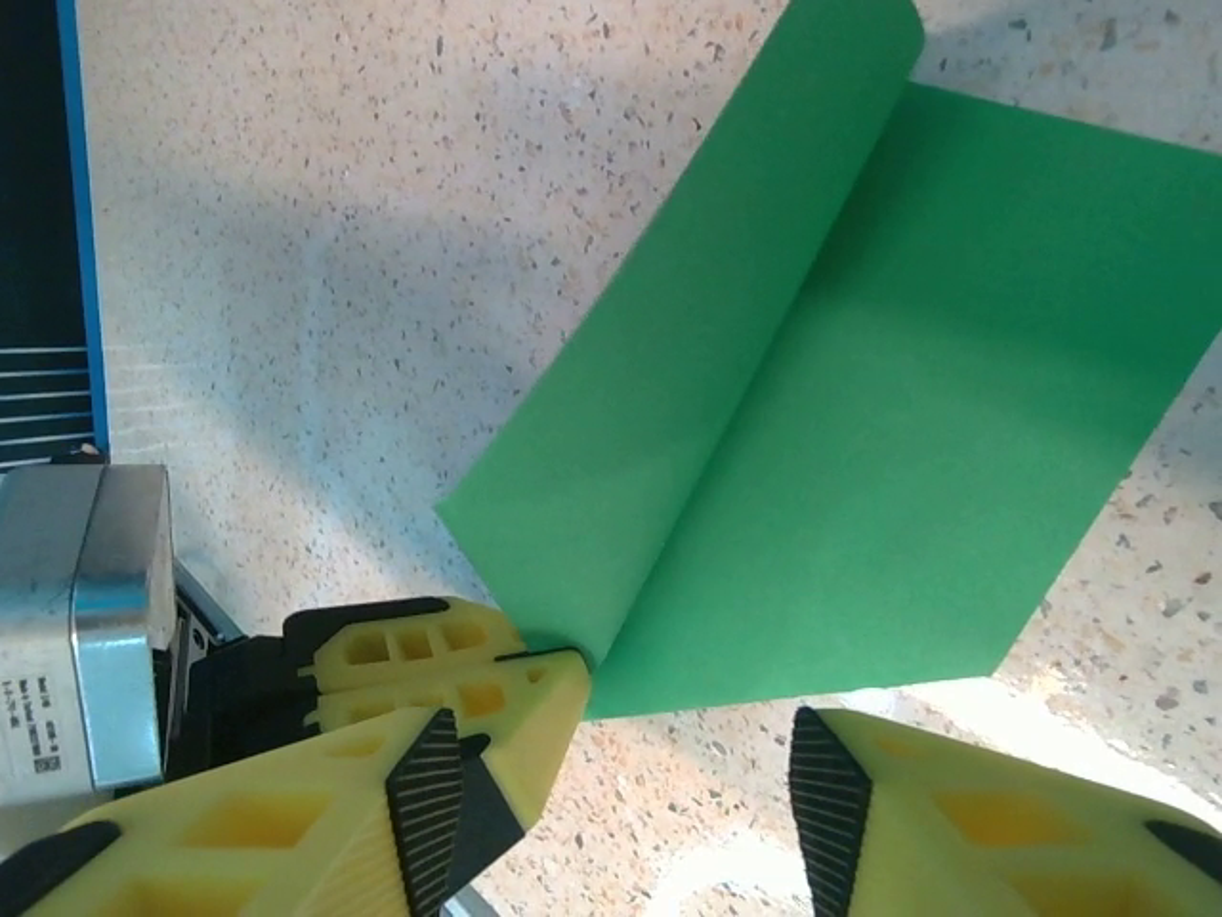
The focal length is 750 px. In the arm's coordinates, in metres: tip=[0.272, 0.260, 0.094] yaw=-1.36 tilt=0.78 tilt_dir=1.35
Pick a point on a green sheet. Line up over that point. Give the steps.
Green sheet: at (774, 486)
Going straight down, the gripper lands at: (900, 580)
Gap right in the picture ≈ -0.030 m
Gap up in the picture ≈ 0.017 m
Picture right, in the arm's axes = (cos(yaw), sin(yaw)) = (cos(-1.36), sin(-1.36)) = (0.209, -0.978)
Picture up, in the arm's axes = (-sin(yaw), cos(yaw)) = (0.978, 0.209)
Move = gap right · picture right + gap up · picture up = -0.030 · (0.209, -0.978) + 0.017 · (0.978, 0.209) = (0.010, 0.033) m
Target = tip + move = (0.272, 0.260) + (0.010, 0.033) = (0.282, 0.293) m
Distance to move = √(0.010² + 0.033²) = 0.034 m
Lined up before moving (within 0.02 m)? 0.034 ≥ 0.02, so no
